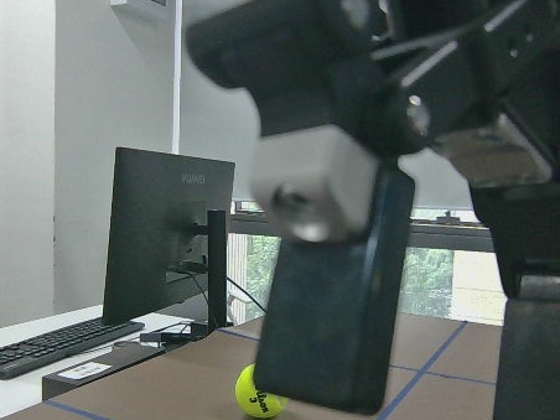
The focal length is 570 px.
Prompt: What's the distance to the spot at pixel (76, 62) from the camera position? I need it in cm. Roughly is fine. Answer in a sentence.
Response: The camera is separated from the spot at pixel (76, 62) by 239cm.

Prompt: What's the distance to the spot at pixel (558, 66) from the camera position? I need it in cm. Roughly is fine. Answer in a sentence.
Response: The camera is separated from the spot at pixel (558, 66) by 15cm.

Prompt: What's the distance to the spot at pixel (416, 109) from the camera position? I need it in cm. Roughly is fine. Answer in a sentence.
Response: The camera is separated from the spot at pixel (416, 109) by 10cm.

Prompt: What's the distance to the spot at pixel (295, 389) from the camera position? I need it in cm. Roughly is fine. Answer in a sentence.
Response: The camera is separated from the spot at pixel (295, 389) by 10cm.

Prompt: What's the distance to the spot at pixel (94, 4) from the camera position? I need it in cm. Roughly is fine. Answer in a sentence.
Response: The camera is separated from the spot at pixel (94, 4) by 246cm.

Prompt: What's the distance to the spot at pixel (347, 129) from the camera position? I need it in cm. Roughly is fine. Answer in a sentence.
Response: The camera is separated from the spot at pixel (347, 129) by 9cm.

